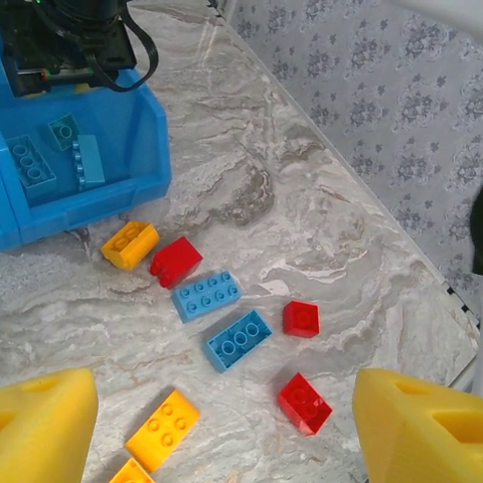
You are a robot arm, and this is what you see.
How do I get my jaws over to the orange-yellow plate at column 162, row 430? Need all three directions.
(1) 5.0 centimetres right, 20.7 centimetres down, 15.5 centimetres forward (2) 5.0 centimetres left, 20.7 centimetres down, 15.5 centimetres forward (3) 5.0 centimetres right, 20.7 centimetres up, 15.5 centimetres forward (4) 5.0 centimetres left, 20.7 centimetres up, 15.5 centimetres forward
(2)
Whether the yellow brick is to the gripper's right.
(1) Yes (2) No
(2)
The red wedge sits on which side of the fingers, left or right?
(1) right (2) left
(2)
